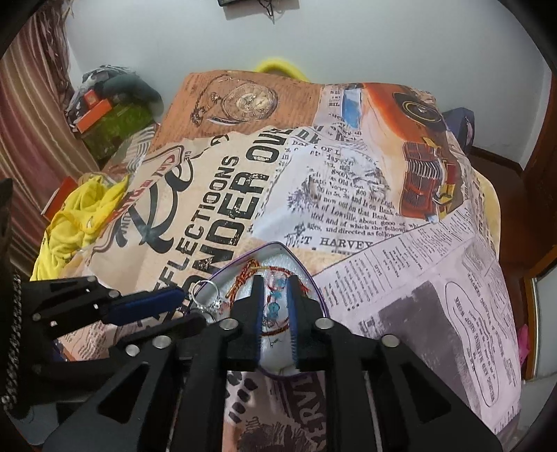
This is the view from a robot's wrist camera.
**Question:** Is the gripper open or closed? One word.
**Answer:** Open

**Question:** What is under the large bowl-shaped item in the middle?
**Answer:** A cloth or paper with printed text and pictures.

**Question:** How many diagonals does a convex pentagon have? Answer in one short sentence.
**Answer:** A convex pentagon has five diagonals.

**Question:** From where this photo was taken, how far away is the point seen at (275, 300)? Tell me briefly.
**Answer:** About 14.4 cm from the camera.

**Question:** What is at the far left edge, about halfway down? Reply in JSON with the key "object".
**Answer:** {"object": "yellow cloth"}

